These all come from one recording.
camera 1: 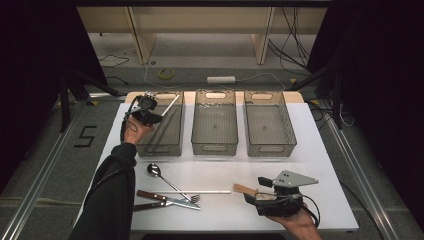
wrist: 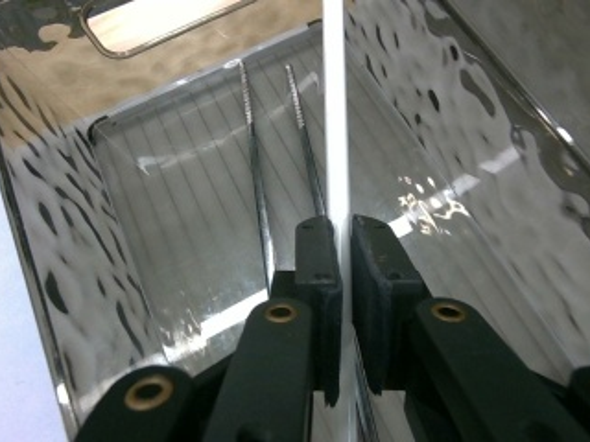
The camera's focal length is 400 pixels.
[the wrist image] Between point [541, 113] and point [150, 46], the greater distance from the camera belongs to point [150, 46].
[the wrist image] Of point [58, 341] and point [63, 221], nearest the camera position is point [58, 341].
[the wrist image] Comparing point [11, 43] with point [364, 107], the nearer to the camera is point [11, 43].
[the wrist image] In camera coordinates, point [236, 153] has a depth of 20.4 centimetres.
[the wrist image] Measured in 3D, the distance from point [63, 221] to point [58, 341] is 5.2 centimetres.
